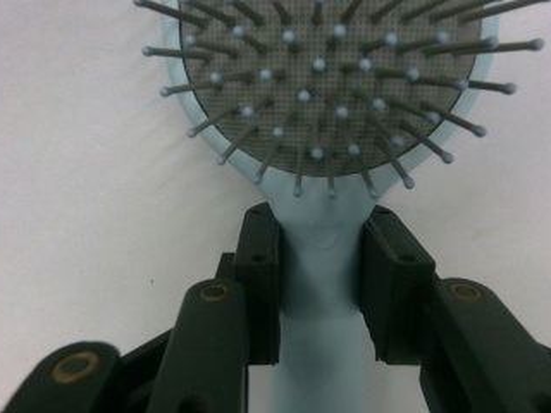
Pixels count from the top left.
hairbrush (x, y)	(326, 85)
farther from viewpoint the point at (433, 284) vs the point at (33, 154)	The point at (33, 154)
the point at (391, 396) vs the point at (338, 43) closest	The point at (338, 43)
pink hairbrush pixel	Pink hairbrush not found
